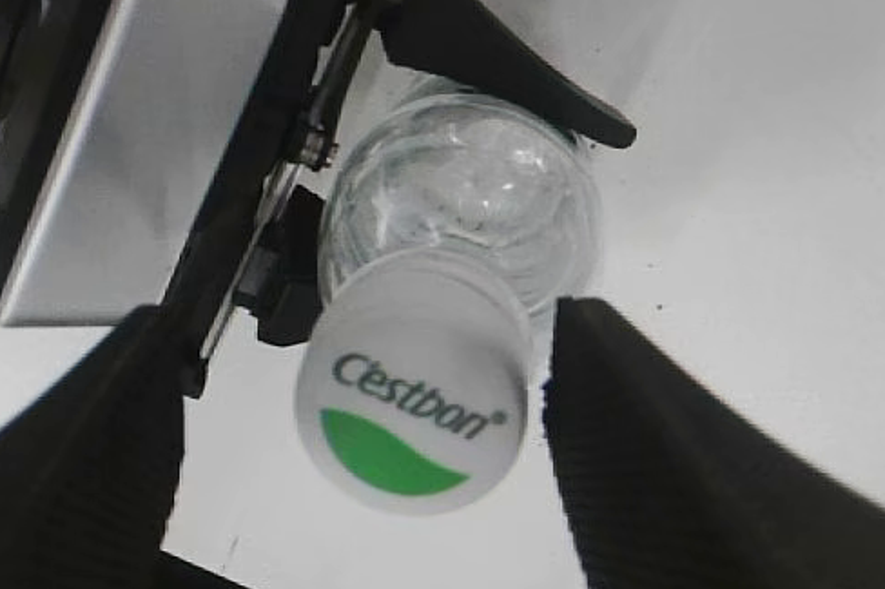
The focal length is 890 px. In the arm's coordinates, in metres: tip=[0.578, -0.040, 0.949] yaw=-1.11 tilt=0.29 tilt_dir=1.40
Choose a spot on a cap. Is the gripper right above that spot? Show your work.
Cap: at (412, 406)
Going straight down, the gripper lands at: (367, 368)
Error right in the picture ≈ 0.006 m
Error up in the picture ≈ -0.003 m
Picture right, in the arm's axes = (cos(yaw), sin(yaw)) = (cos(-1.11), sin(-1.11)) = (0.445, -0.896)
Picture up, in the arm's axes = (-sin(yaw), cos(yaw)) = (0.896, 0.445)
Move = error right × picture right + error up × picture up = 0.006 × (0.445, -0.896) + (-0.003) × (0.896, 0.445) = (0.000, -0.007) m
Target = tip + move = (0.578, -0.040) + (0.000, -0.007) = (0.578, -0.047) m
Distance to move = √(0.000² + (-0.007)²) = 0.007 m
Lined up (within 0.02 m)? 0.007 < 0.02, so yes
